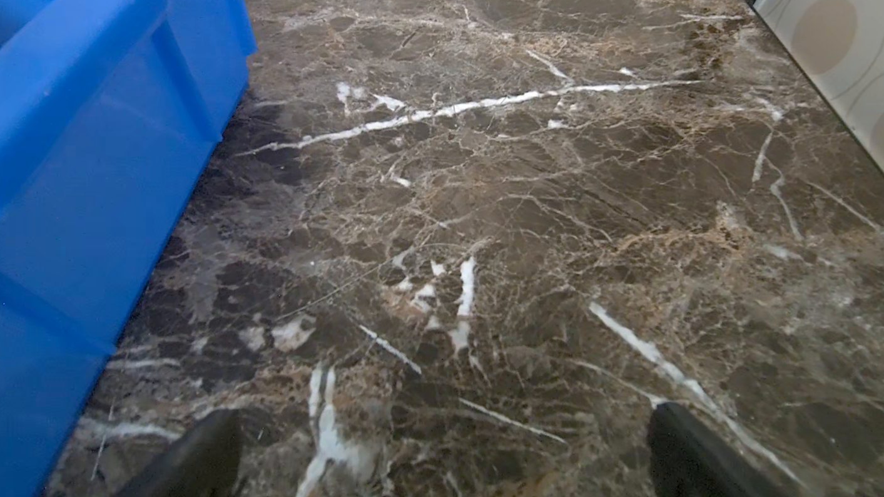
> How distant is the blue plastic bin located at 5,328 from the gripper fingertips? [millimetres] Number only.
116
